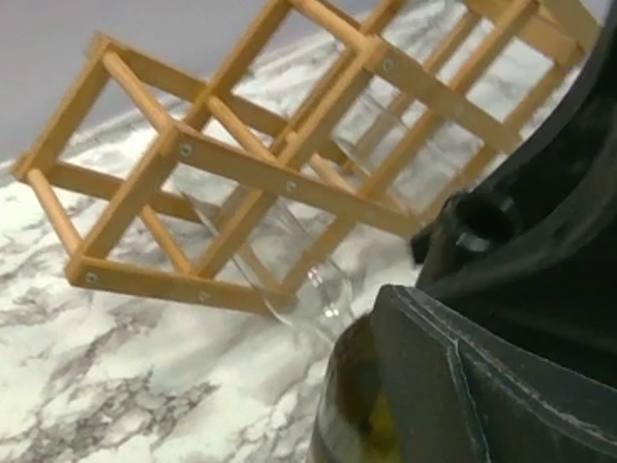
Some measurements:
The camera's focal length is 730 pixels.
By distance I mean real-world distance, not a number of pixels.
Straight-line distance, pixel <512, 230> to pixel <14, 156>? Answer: 637 mm
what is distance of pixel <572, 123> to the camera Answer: 235 mm
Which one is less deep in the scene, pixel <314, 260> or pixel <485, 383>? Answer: pixel <485, 383>
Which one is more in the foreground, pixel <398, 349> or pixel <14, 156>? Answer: pixel <398, 349>
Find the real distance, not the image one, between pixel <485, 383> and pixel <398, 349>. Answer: 38 mm
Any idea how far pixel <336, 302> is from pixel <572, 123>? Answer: 416 mm
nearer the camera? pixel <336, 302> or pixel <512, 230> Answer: pixel <512, 230>
